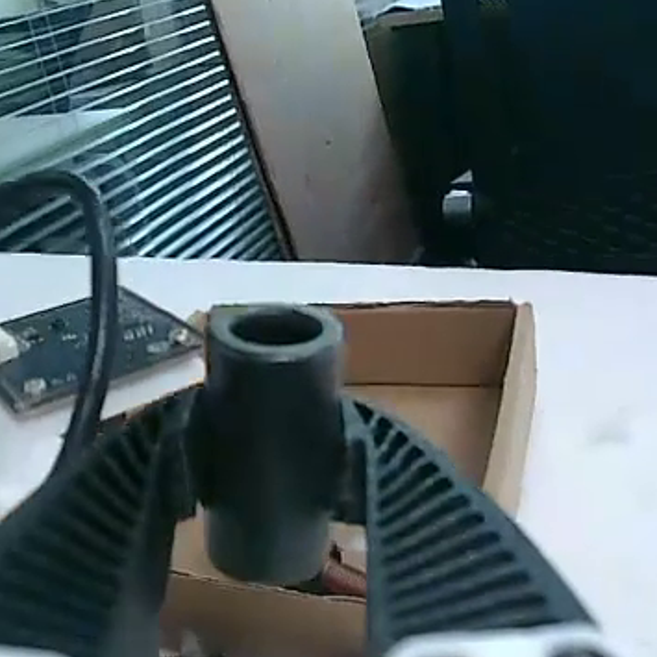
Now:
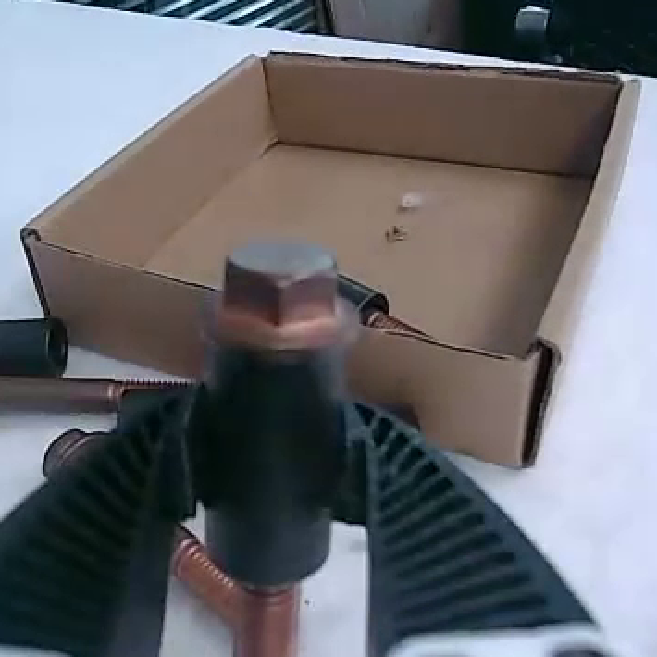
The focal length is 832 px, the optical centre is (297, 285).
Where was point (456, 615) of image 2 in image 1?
on the gripper
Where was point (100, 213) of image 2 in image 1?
hidden
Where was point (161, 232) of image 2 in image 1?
hidden
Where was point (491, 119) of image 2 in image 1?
[412, 344]
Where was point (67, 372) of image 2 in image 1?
hidden
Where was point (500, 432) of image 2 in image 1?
out of view
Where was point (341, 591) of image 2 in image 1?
out of view
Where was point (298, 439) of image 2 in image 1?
on the gripper
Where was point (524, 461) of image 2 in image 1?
out of view
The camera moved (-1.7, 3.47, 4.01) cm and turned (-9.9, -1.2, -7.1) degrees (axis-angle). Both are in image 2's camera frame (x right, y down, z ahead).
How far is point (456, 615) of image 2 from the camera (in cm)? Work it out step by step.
In image 1: it moves with the camera, so can't triangulate
Depth ≈ 8.4 cm
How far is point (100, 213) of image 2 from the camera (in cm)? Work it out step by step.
In image 1: hidden, so can't triangulate
Depth ≈ 26.9 cm
